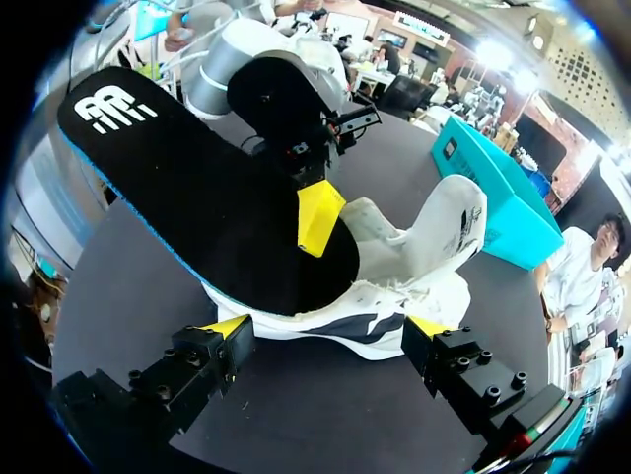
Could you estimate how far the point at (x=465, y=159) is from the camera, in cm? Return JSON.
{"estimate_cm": 35.9}
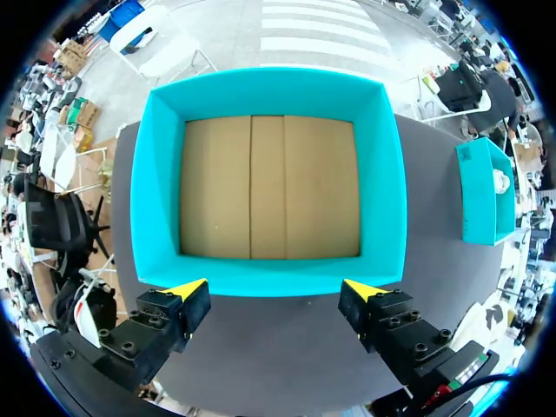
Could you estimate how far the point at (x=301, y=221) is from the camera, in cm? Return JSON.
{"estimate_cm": 33.5}
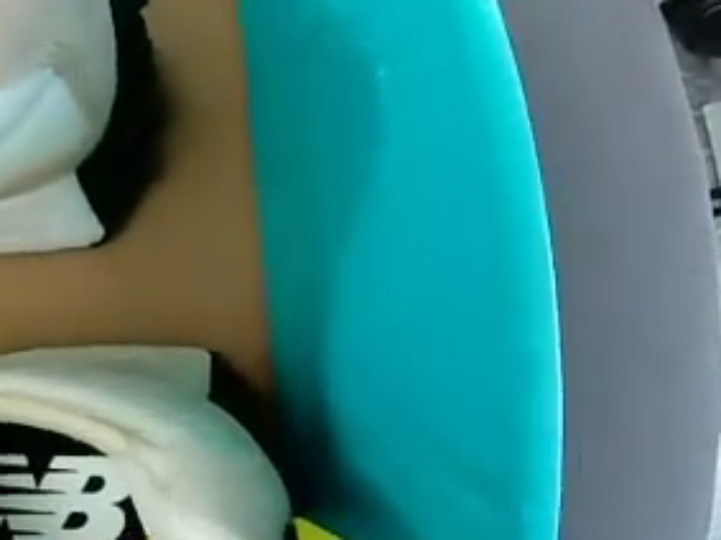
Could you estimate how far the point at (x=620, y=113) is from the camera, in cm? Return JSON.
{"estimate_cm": 29.2}
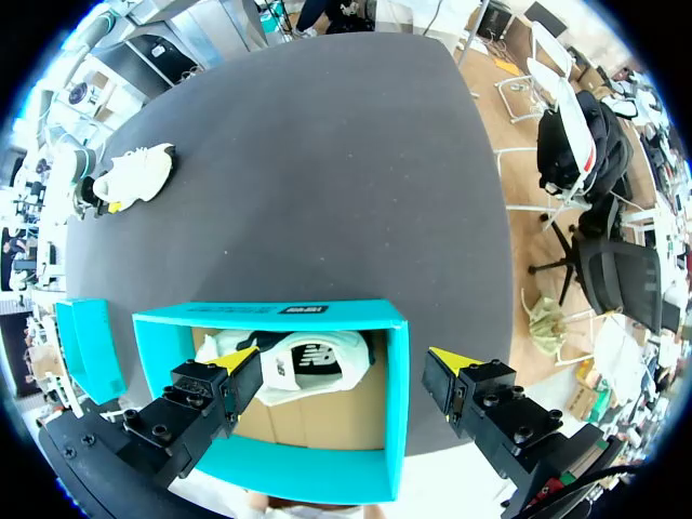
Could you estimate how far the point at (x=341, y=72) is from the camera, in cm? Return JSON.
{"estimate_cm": 35.0}
